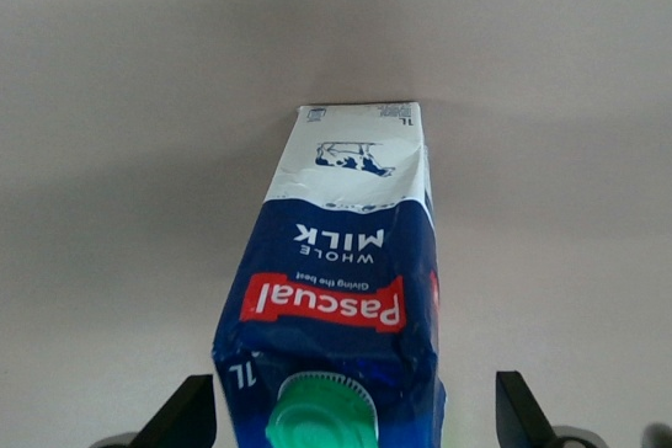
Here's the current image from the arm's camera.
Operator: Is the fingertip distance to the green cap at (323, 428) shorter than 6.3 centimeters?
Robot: yes
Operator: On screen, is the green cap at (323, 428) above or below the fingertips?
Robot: below
